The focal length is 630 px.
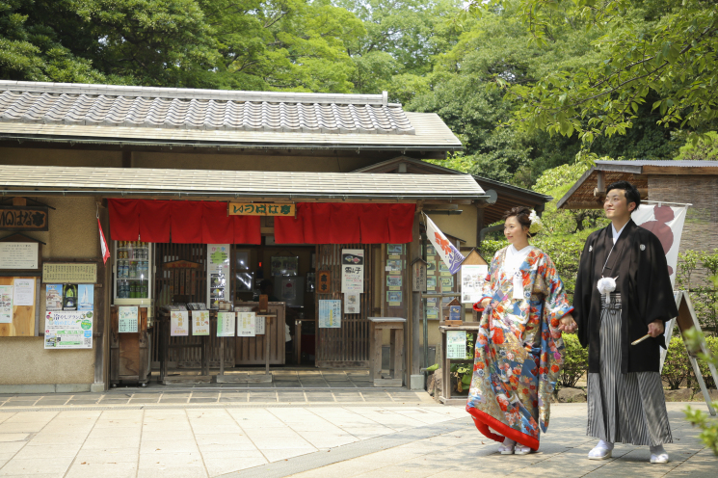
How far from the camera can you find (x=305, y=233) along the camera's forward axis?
30.9 feet

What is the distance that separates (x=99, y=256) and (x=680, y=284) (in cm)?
840

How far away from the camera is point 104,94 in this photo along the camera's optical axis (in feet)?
37.6

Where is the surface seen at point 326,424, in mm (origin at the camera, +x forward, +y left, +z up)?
(6832, 353, -1999)

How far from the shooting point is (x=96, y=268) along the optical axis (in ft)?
29.4

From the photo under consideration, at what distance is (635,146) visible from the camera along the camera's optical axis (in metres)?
21.7

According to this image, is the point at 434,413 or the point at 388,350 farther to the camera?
the point at 388,350

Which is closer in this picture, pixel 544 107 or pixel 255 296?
pixel 544 107

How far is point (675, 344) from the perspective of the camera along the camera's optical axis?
8.30 m

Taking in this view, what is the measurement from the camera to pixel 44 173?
27.7ft

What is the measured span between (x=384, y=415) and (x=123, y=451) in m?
3.00

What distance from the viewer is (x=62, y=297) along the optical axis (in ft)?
29.1

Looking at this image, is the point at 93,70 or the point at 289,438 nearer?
the point at 289,438

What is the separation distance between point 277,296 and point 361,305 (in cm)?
255

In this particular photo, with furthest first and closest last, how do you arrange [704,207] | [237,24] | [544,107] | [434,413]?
[237,24] > [704,207] > [434,413] > [544,107]

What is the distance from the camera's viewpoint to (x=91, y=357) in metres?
8.94

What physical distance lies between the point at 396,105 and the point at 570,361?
5900mm

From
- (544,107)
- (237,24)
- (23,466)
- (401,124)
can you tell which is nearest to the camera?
(23,466)

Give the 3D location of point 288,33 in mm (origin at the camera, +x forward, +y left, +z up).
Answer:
(24778, 2744, 8032)

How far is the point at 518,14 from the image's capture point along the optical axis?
6395mm

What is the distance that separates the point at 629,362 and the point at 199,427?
426 cm

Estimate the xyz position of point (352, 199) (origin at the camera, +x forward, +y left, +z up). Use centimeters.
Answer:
(865, 9, 55)

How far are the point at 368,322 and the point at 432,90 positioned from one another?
1909 centimetres
